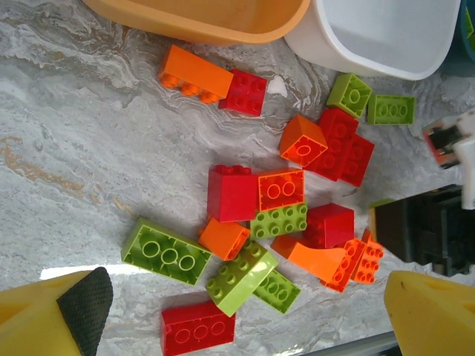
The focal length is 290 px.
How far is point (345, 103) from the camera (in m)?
0.285
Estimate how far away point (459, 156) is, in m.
0.222
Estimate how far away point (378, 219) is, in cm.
28.0
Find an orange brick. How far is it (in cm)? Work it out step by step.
Position in the image: (185, 70)
Edges: (163, 62), (226, 92)
Size in pixels = √((226 − 163)² + (92 − 62)²) = 70 px
Actual size ≈ 4.8 cm
Distance from the camera = focal length × actual size ÷ size in pixels = 290 × 4.8 ÷ 70 = 19.9 cm
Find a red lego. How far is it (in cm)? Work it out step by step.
Position in the image: (198, 326)
Edges: (162, 334), (235, 319)
Size in pixels = √((235 − 162)² + (334 − 319)²) = 75 px
Actual size ≈ 6.4 cm
Distance from the camera = focal length × actual size ÷ size in pixels = 290 × 6.4 ÷ 75 = 24.7 cm
